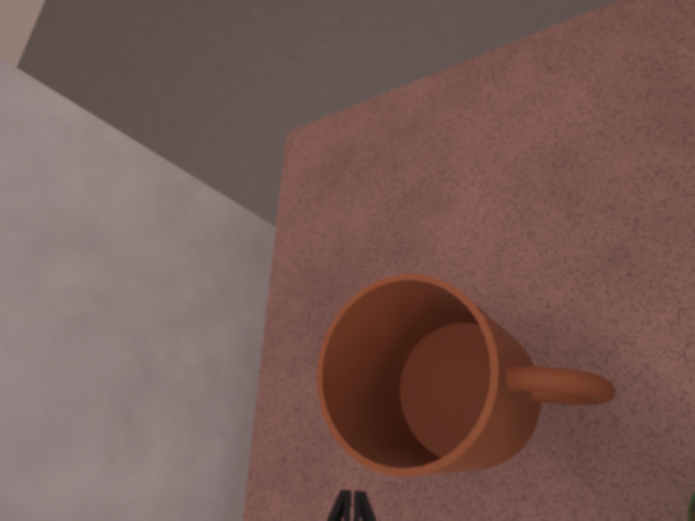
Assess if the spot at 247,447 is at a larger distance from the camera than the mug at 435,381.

yes

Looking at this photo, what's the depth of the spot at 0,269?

around 0.356 meters

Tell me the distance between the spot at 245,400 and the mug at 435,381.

around 0.354 meters

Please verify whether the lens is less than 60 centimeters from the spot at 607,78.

yes

